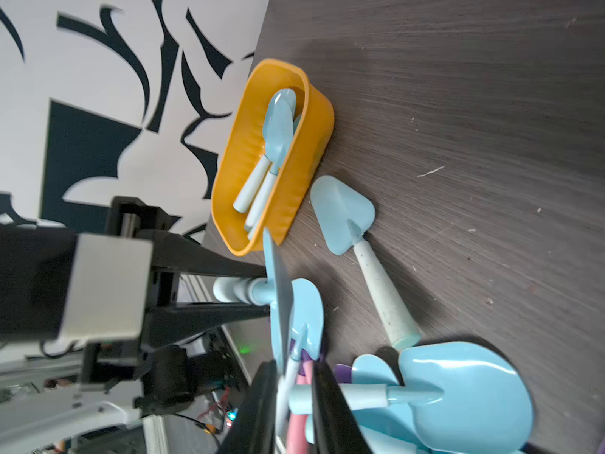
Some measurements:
Is the yellow box at (315, 137) less than 0.5 m from the gripper's fingertips? Answer yes or no.
yes
